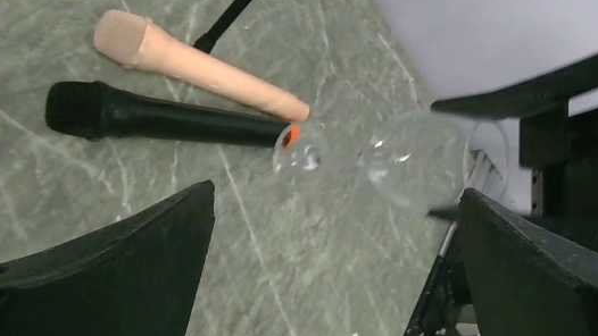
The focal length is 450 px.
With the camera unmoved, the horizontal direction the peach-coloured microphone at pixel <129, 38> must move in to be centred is right.
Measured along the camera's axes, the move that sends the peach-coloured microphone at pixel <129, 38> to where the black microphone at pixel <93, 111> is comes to 0.9 cm to the left, 6.6 cm down and 3.7 cm back.
